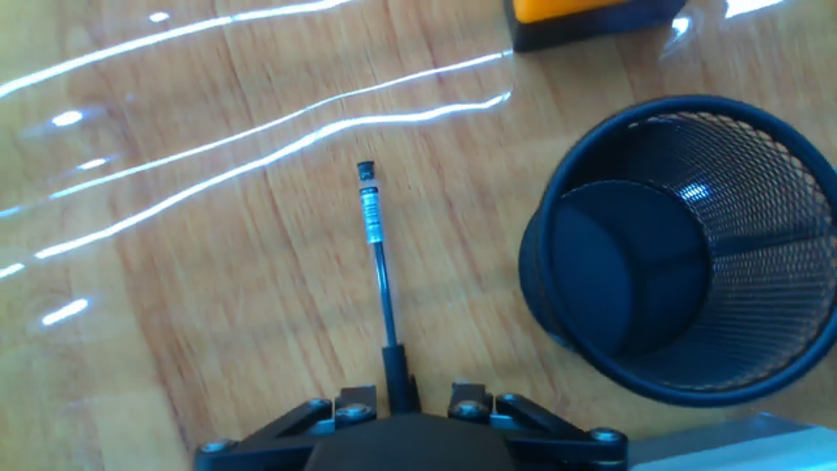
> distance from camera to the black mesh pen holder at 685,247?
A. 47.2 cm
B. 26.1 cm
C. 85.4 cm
B.
